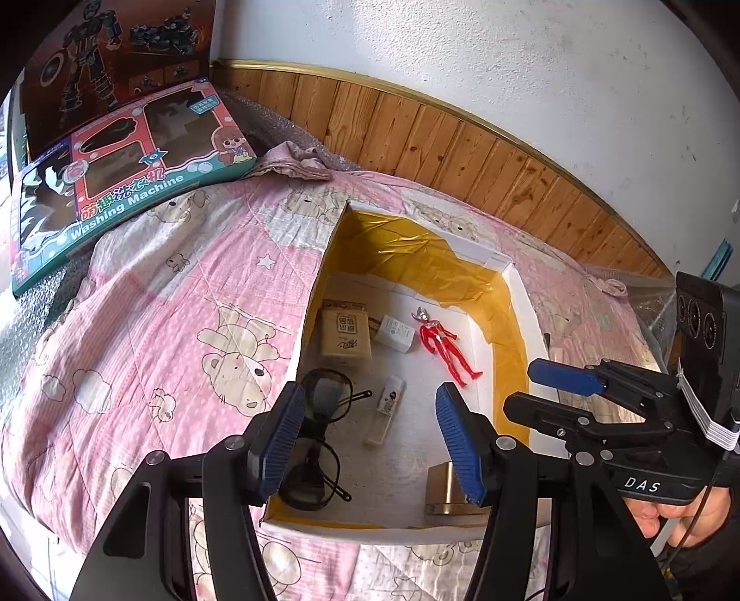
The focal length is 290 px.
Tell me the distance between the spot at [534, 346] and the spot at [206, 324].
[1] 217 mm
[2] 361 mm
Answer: [2] 361 mm
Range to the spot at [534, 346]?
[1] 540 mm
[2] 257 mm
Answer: [2] 257 mm
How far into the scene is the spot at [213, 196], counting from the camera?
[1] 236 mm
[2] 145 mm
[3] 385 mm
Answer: [3] 385 mm
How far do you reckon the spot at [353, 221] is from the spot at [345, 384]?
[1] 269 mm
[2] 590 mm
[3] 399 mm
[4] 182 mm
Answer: [4] 182 mm
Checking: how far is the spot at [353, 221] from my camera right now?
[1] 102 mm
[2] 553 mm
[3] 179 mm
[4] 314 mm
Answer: [4] 314 mm
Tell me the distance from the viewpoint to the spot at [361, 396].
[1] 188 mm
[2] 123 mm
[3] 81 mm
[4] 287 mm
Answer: [4] 287 mm
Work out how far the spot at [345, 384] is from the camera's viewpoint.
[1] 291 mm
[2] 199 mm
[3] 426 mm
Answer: [1] 291 mm
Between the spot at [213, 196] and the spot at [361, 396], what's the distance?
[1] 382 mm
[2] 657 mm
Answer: [1] 382 mm
